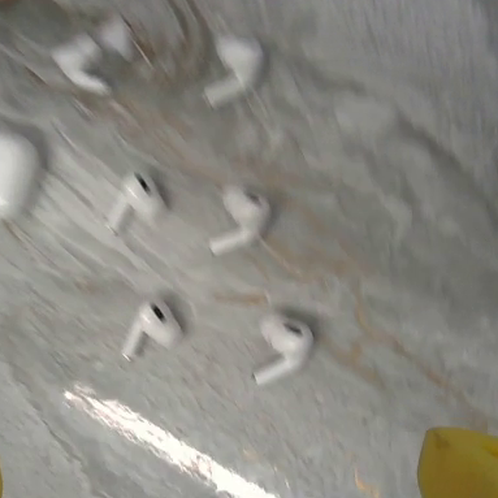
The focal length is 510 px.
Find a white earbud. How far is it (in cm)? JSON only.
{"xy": [249, 208], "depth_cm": 21.2}
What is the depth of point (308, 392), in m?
0.209
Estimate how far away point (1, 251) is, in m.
0.274
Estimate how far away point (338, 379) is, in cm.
20.5
